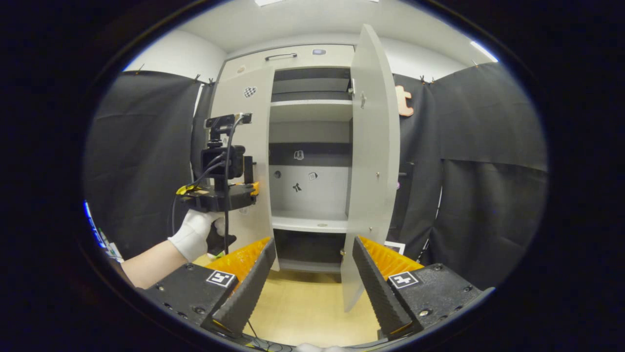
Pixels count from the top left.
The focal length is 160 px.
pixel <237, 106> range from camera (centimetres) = 35.6
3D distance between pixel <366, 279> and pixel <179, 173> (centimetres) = 113.8
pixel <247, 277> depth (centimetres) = 7.6
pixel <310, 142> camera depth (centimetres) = 65.4
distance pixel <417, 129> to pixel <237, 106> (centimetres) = 100.2
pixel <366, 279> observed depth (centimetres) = 9.0
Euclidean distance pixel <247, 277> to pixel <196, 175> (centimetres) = 113.6
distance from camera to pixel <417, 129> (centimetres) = 81.1
